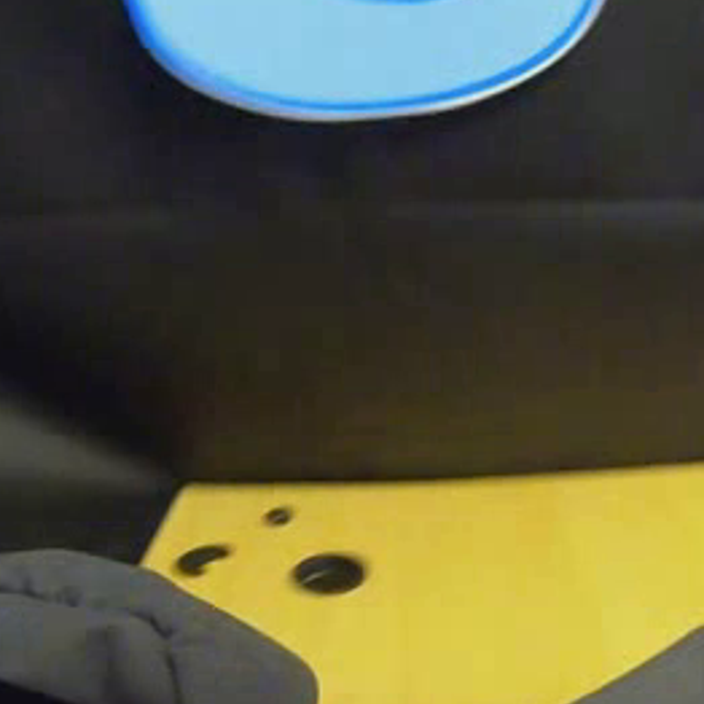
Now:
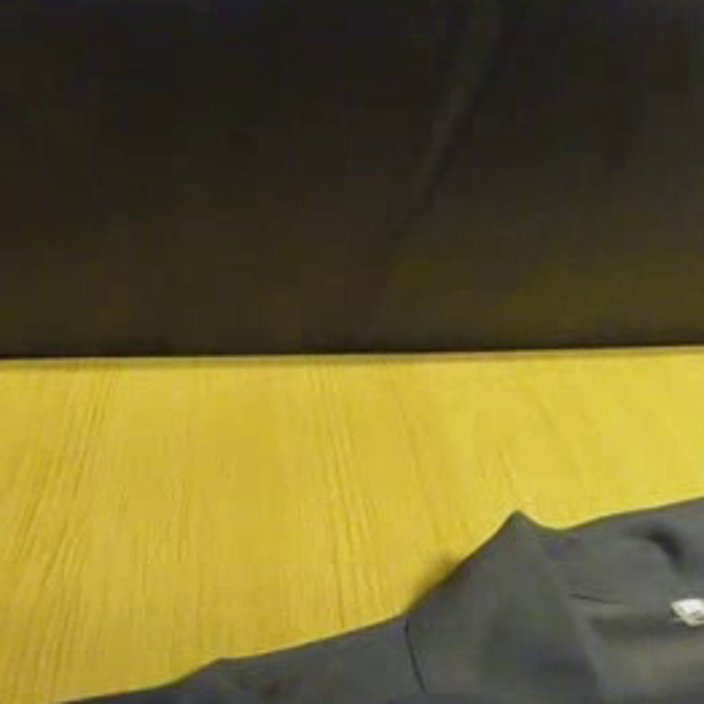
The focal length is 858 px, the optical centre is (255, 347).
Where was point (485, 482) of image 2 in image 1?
out of view
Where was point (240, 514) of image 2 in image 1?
[691, 551]
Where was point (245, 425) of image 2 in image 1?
[674, 502]
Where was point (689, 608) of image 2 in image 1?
out of view
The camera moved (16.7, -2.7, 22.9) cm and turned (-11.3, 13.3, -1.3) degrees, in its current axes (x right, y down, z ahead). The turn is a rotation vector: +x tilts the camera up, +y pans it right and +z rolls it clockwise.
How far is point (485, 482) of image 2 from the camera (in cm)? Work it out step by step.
Match in image 1: out of view, so can't triangulate
Estimated depth ≈ 36.4 cm
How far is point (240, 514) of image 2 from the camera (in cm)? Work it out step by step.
Match in image 1: (691, 551)
Lens distortion: too large to triangulate
Estimated depth ≈ 34.9 cm
